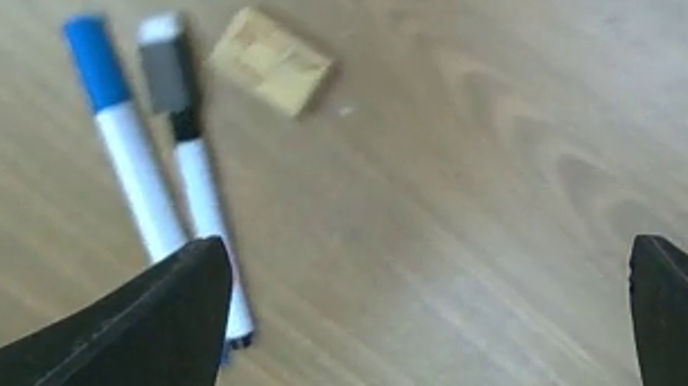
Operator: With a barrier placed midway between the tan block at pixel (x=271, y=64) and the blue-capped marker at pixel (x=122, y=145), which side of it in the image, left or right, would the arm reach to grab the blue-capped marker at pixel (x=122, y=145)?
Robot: left
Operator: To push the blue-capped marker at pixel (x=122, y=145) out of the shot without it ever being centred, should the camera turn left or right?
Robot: right
